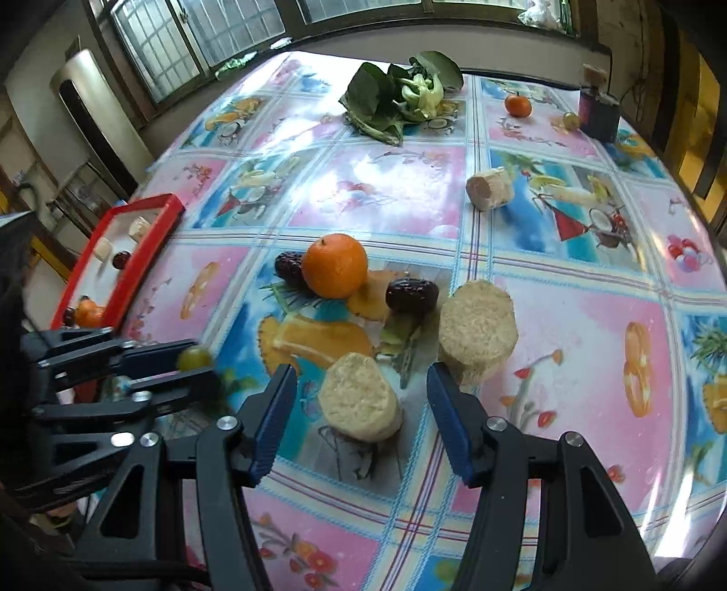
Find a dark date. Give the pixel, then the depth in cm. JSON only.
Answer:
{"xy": [289, 268], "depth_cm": 16.3}

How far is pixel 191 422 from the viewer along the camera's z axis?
13.6 centimetres

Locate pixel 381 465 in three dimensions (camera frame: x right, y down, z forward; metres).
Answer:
(0.009, 0.073, 0.107)

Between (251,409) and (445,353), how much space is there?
7.4 centimetres

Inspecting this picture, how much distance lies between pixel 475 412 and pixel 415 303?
0.208 feet

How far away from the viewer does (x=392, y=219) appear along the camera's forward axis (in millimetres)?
183

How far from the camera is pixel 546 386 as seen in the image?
0.105m

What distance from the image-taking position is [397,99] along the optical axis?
0.921ft

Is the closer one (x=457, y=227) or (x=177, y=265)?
(x=457, y=227)

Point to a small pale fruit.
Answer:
(571, 121)

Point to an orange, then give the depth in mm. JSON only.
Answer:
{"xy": [335, 266], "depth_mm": 139}

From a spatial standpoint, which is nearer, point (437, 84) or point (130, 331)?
point (130, 331)

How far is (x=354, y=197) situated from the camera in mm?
206

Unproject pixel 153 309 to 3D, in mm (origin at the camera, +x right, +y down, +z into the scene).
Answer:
(-186, 9, 201)

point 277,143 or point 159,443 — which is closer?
point 159,443

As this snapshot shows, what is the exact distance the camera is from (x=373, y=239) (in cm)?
17.7

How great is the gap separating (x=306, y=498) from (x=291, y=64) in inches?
23.49

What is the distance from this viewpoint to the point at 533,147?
7.92 inches

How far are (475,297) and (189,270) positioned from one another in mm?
226

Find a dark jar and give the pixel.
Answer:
[599, 112]

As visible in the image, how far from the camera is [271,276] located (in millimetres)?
181
